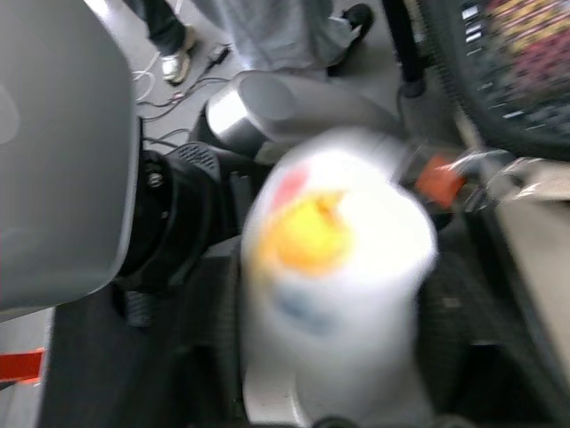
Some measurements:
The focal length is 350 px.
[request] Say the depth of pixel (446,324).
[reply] Roughly 6.6 centimeters.
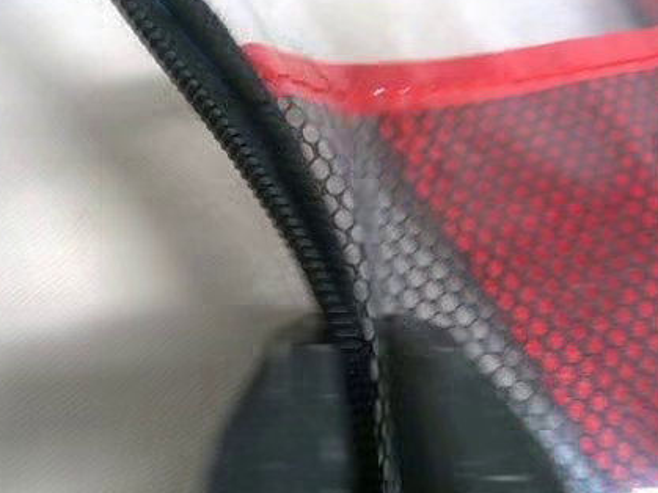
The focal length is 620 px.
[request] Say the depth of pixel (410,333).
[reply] Roughly 8.8 centimeters.
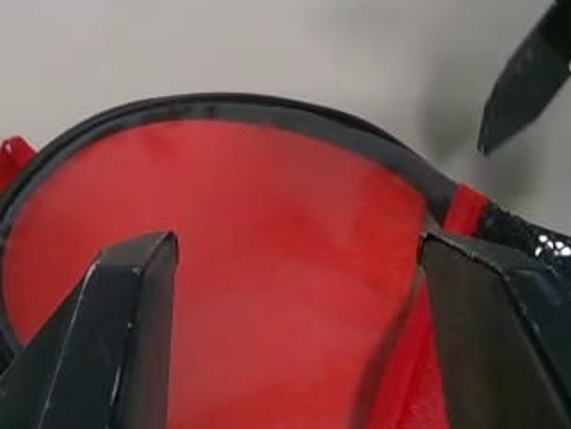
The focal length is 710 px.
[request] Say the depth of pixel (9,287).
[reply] Roughly 22.1 centimeters.
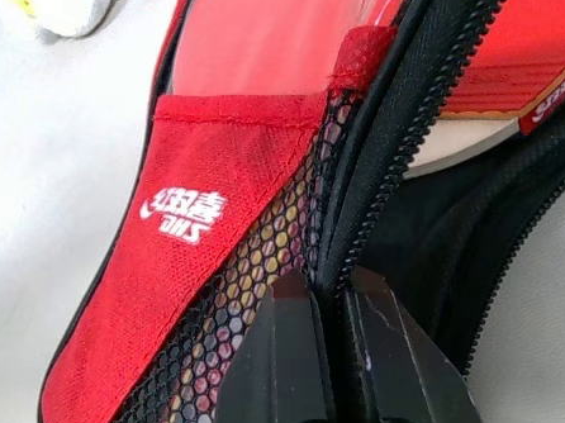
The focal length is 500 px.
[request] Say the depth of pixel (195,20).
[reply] Roughly 18.3 centimeters.
